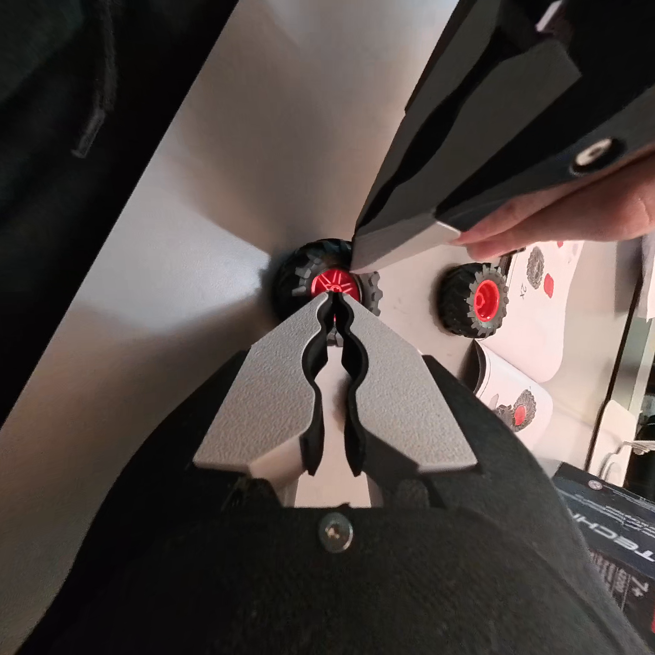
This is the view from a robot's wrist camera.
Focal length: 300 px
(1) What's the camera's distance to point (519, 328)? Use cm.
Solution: 26.5 centimeters.
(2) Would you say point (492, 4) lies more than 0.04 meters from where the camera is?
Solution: Yes.
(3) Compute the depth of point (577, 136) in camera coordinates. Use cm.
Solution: 5.7 centimeters.
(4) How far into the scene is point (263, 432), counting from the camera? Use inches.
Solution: 2.8 inches.
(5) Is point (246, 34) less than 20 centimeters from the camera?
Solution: Yes.
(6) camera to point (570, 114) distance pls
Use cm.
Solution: 5.9 centimeters.
